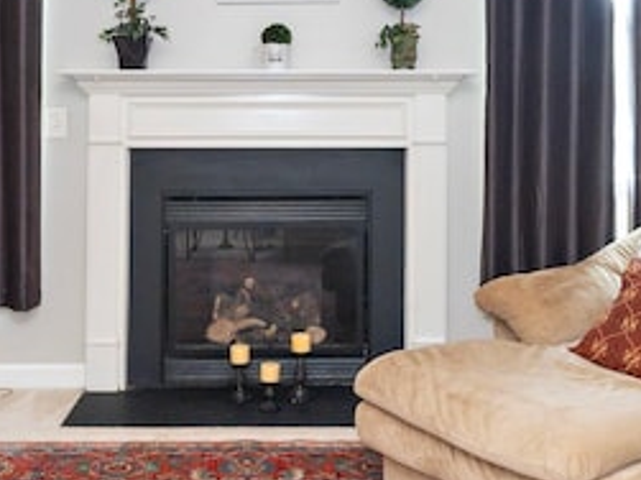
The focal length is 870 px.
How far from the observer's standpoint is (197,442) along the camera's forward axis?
3.09 m

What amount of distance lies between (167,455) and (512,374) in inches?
46.9

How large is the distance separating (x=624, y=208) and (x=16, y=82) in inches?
100

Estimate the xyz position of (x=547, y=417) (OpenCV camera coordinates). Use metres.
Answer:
(0.52, 0.40, 2.14)

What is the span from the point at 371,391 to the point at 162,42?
5.98 ft

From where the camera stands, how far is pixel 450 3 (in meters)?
3.64

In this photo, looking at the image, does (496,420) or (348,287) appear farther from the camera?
(348,287)

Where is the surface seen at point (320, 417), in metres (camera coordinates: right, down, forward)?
(-0.01, 0.66, 3.39)

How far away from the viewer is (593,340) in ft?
8.88

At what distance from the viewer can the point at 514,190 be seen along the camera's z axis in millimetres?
3588

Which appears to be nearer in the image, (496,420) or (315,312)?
(496,420)

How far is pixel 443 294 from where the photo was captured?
145 inches

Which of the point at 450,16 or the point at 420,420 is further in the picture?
the point at 450,16

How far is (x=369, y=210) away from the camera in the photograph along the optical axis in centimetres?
369

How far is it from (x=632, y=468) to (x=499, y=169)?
1689 mm

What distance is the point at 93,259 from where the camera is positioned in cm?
356

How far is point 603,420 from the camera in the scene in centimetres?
212

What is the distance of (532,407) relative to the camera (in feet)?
7.24

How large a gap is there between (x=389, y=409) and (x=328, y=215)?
133cm

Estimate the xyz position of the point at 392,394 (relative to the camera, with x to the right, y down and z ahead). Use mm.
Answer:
(189, 414, 2469)

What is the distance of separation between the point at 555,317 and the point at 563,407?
0.76m
